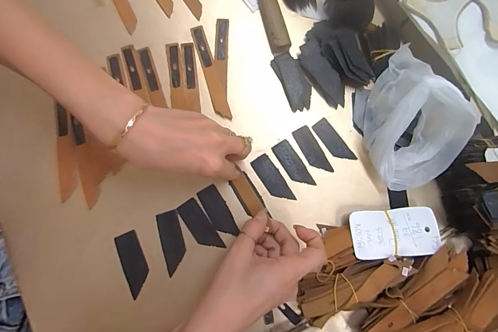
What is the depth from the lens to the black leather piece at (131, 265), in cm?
31.5
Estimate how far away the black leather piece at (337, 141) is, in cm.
37.2
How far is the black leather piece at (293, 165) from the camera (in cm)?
35.9
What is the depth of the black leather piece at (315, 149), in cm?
36.5
